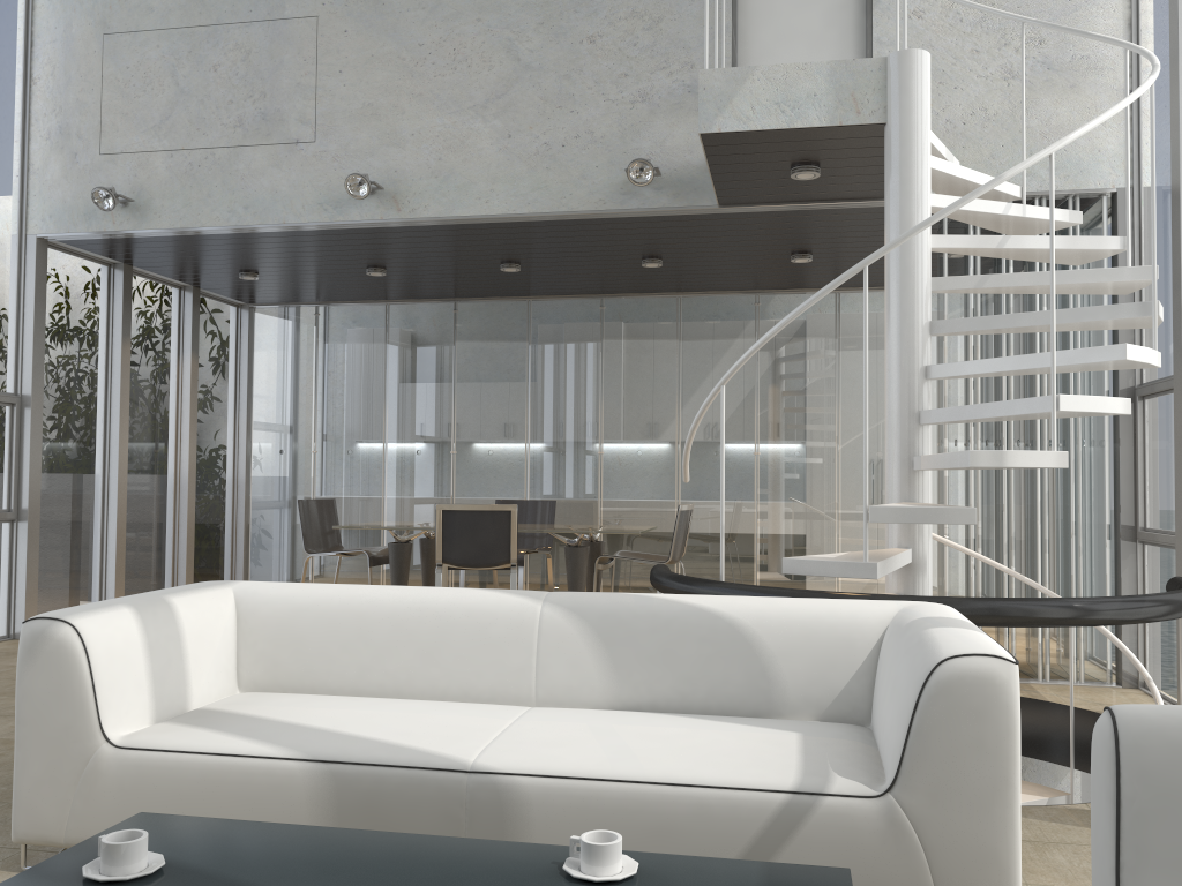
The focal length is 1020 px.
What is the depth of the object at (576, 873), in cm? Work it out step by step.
Opposite edges: (563, 871), (638, 866)
Physical size: about 13.3 cm
Size in pixels = sqrt((638 - 563)^2 + (871 - 866)^2) = 75 px
Distance = focal length * physical size / size in pixels = 1020 * 13.3 / 75 = 180.9 cm
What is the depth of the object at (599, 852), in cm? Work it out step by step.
Opposite edges: (569, 852), (621, 852)
Physical size: about 9.3 cm
Size in pixels = 621 - 569 = 52 px
Distance = focal length * physical size / size in pixels = 1020 * 9.3 / 52 = 182.4 cm
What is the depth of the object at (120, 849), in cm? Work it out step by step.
Opposite edges: (99, 852), (147, 852)
Physical size: about 8.6 cm
Size in pixels = 147 - 99 = 48 px
Distance = focal length * physical size / size in pixels = 1020 * 8.6 / 48 = 182.8 cm
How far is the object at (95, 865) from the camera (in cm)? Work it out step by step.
Opposite edges: (82, 873), (165, 862)
Physical size: about 14.6 cm
Size in pixels = sqrt((165 - 82)^2 + (873 - 862)^2) = 84 px
Distance = focal length * physical size / size in pixels = 1020 * 14.6 / 84 = 177.3 cm
